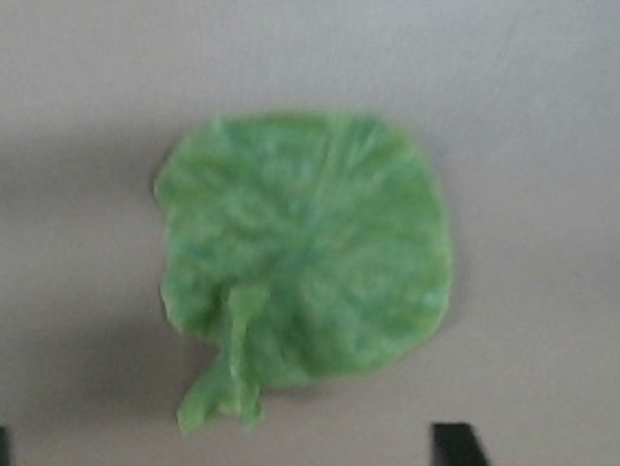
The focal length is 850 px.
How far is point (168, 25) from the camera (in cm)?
31.4
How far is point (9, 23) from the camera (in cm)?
31.5
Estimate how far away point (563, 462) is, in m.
0.323
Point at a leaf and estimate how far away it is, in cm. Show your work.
Location: (308, 253)
Opposite edges: (164, 277), (448, 253)
Span in the image = sqrt((448 - 164)^2 + (277 - 253)^2) = 285 px
Physical span ≈ 10.6 cm
Depth = focal length * physical span / span in the image = 850 * 10.6 / 285 = 31.6 cm
